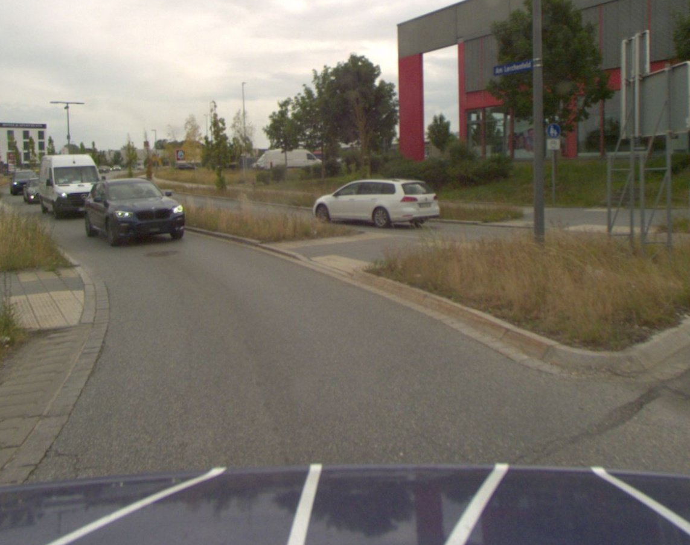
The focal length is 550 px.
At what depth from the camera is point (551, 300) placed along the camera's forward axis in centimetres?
662

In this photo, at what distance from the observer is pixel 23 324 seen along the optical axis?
22.3 ft

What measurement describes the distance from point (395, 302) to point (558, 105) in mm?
19827

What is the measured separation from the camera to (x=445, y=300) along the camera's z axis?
6919 mm

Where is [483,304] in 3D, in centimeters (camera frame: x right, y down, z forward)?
(158, 34, 658)

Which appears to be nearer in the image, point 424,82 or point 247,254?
point 247,254

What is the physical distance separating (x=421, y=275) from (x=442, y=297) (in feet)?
2.04

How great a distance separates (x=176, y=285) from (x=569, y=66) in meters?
18.9

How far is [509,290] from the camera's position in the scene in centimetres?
685

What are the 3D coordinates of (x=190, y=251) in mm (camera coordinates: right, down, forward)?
(-3698, -509, 12921)

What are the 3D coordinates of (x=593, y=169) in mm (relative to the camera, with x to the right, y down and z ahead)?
(11878, -5031, 26616)

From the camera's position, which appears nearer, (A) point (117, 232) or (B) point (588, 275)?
(B) point (588, 275)

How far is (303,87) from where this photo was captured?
36229mm

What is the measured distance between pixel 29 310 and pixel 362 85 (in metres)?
26.6

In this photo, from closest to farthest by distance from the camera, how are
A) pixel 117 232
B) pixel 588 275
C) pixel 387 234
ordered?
pixel 588 275, pixel 117 232, pixel 387 234

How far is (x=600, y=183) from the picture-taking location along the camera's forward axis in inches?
934

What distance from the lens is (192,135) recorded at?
58.7 m

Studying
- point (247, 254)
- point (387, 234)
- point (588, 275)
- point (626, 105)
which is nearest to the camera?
point (588, 275)

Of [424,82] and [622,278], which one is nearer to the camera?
[622,278]

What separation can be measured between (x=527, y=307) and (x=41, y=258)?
950 cm

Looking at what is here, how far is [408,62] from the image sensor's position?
130 ft

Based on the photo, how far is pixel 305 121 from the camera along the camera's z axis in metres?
36.0

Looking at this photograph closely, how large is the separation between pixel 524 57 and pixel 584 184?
6005 millimetres
